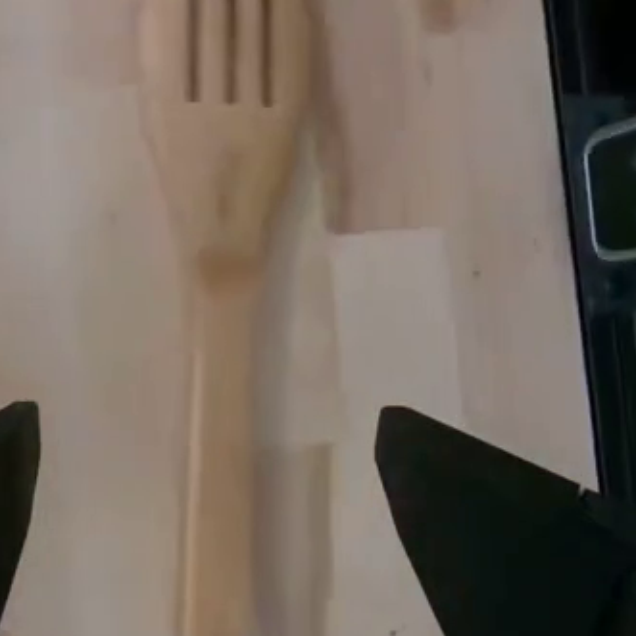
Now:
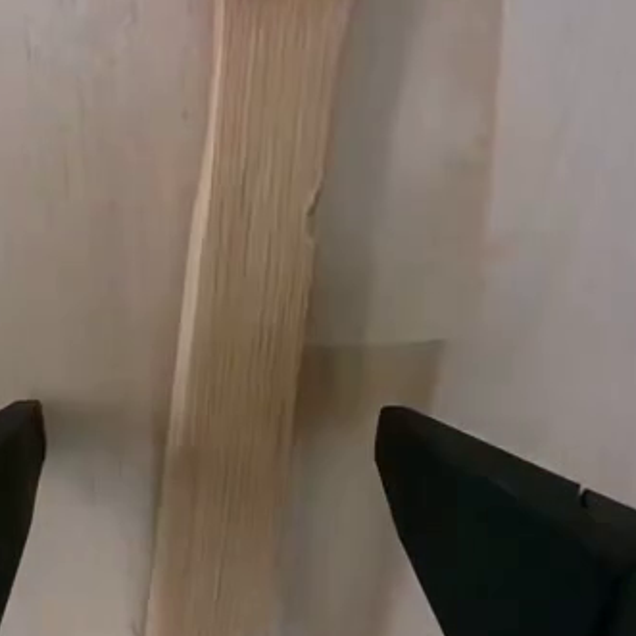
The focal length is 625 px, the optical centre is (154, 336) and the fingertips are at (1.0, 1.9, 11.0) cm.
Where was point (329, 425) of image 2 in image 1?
[272, 496]
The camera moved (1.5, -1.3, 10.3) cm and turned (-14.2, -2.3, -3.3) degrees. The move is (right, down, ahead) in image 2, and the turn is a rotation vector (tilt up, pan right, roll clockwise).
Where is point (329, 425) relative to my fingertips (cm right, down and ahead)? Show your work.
In image 1: (272, 496)
Lens distortion: small
Corrected for the turn = (272, 496) rotated by (14.2, 2.3, 3.3) degrees = (289, 345)
Disparity in y = 345 - 425 = -80 px
Pixels from centre = 345 - 336 = 9 px
Depth = (focal length * move down - pixels from centre * move ahead) / disparity = (625 * (-1.3) - 9 * 10.3) / (-80) = (-812.5 - 92.7) / (-80) = -905.2 / (-80) = 11.3 cm
Right of the camera = (x - centre x) * depth / focal length = (329 - 154) * 11.3 / 625 = 3.2 cm
Down from the camera = (y - centre y) * depth / focal length = (425 - 336) * 11.3 / 625 = 1.6 cm
From the fingertips = (right, down, depth) - fingertips = (3.2, 1.6, 11.3) - (1.0, 1.9, 11.0) = (2.2, -0.3, 0.3) cm
Would the fingertips close on that exact spot? maybe
